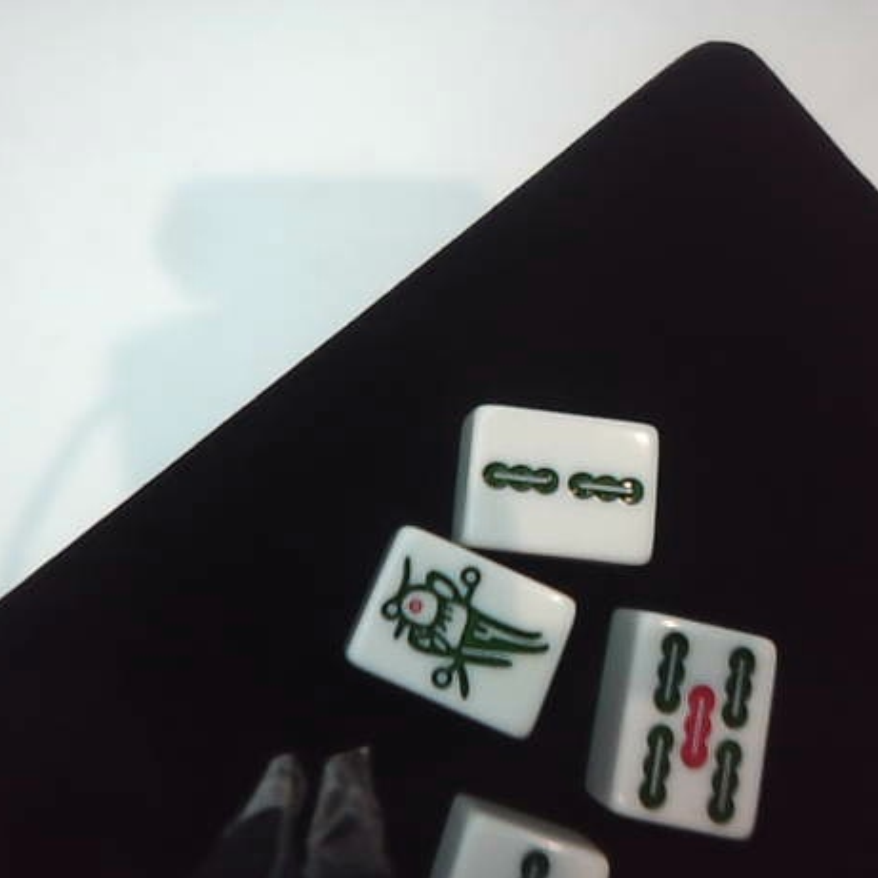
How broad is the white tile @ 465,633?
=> 43 mm
